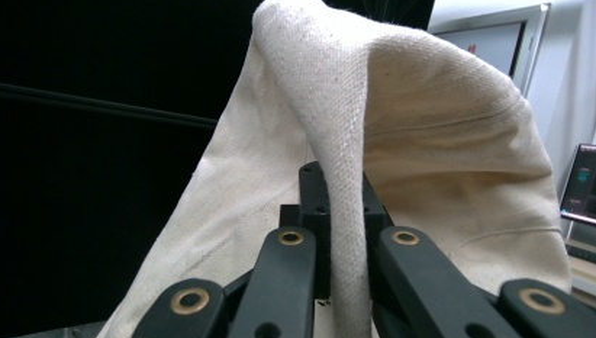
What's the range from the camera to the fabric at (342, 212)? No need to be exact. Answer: About 8 cm.
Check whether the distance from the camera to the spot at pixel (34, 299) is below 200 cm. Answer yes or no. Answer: Yes.
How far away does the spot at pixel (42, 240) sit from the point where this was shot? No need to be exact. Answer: Approximately 99 cm.
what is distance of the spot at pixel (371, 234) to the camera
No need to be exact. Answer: Estimated at 8 cm.
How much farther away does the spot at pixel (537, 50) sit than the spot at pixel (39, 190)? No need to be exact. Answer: Depth difference is 25 cm.
